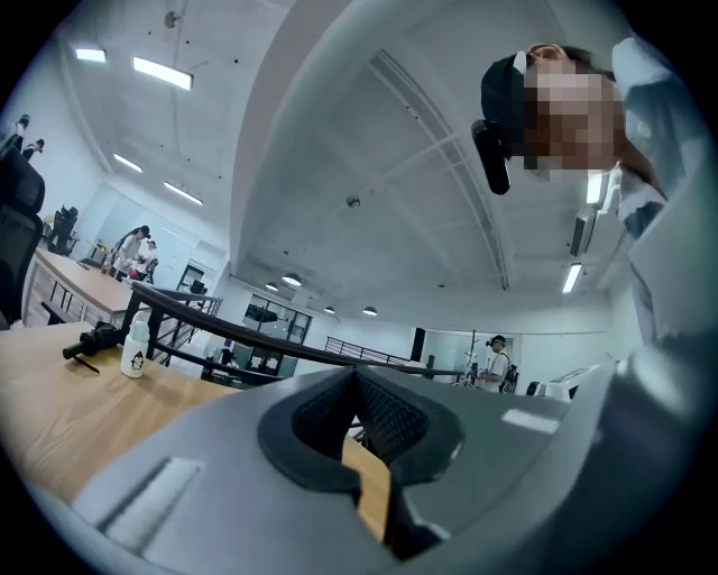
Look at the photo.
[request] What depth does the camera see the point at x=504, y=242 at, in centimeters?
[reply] Looks like 253.8 cm.
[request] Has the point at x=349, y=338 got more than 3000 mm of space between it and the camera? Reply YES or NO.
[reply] YES
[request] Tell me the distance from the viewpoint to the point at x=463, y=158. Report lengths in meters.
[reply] 1.529 m or so.
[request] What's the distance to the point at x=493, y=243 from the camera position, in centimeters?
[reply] Estimated at 266.2 cm.
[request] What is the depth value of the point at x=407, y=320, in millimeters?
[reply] Approximately 5187 mm.
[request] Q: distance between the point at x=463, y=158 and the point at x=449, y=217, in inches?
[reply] 50.9 in or so.
